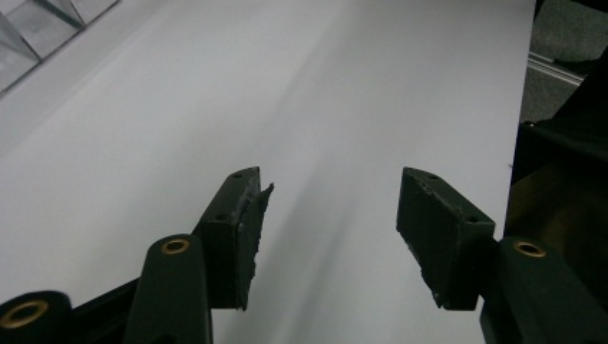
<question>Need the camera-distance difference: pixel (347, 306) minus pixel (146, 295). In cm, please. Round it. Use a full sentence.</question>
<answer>The difference in camera distance, pixel (347, 306) minus pixel (146, 295), is 11 cm.</answer>
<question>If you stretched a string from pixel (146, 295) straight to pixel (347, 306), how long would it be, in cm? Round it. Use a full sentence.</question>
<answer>Going straight from pixel (146, 295) to pixel (347, 306) covers 13 cm.</answer>
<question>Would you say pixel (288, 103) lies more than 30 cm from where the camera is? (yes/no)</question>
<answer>no</answer>
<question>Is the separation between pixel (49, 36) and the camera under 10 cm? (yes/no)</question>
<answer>no</answer>
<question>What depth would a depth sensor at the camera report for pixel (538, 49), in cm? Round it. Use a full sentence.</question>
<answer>Pixel (538, 49) is at a depth of 127 cm.</answer>
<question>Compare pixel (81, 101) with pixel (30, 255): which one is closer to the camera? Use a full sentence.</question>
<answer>Of pixel (81, 101) and pixel (30, 255), the camera is closer to pixel (30, 255).</answer>
